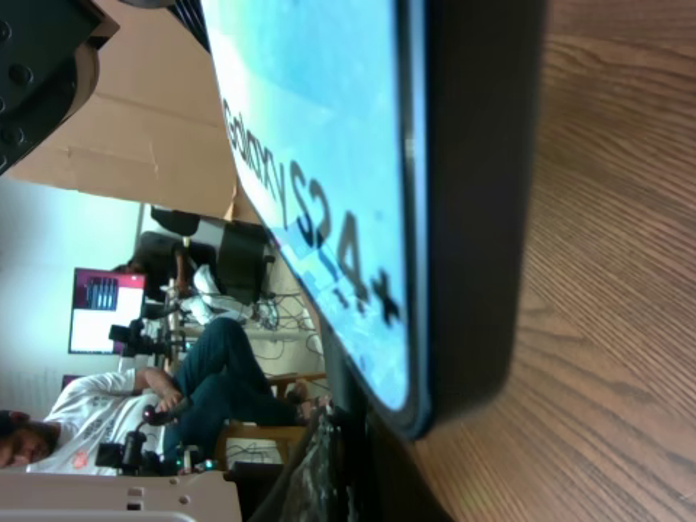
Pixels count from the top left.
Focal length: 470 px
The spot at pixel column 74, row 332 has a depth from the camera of 3.36m.
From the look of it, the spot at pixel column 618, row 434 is 0.25m from the camera.
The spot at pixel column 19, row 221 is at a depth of 3.47m.
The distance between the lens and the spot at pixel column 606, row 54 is 0.29m.
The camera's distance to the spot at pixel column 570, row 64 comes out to 0.31m.
